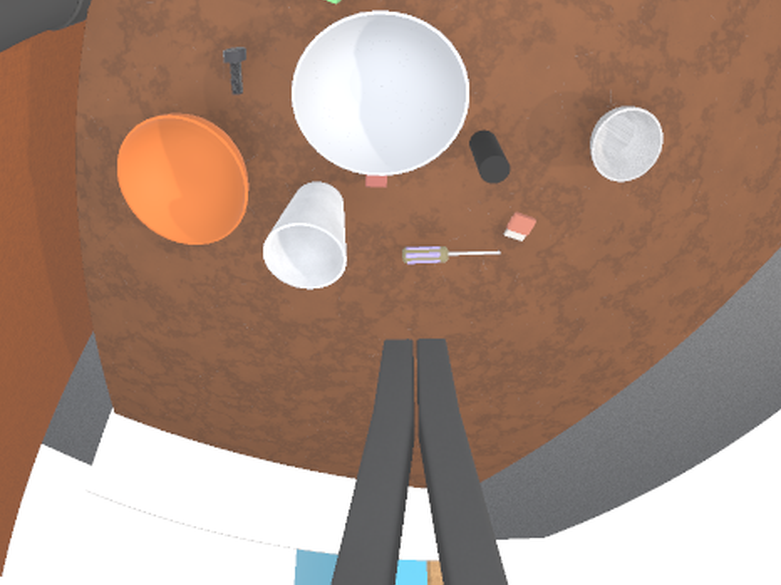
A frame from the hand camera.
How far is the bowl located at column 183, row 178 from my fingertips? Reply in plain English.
Distance from the fingertips to the bowl located at column 183, row 178: 431 millimetres.
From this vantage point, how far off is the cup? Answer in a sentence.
The distance from the camera to the cup is 452 millimetres.
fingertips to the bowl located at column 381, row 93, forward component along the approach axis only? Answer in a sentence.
In the pointing direction, the distance still to close between the jaws and the bowl located at column 381, row 93 is 327 millimetres.
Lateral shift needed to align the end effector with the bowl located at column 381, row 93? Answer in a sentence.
I need to move sideways to line up with the bowl located at column 381, row 93, and the move is 27 millimetres to the left.
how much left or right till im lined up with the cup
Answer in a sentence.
Taken left-right from the claw, the cup is located 115 millimetres to the left.
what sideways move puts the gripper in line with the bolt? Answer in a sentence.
The left-right offset of the bolt with respect to the end effector is 166 millimetres to the left.
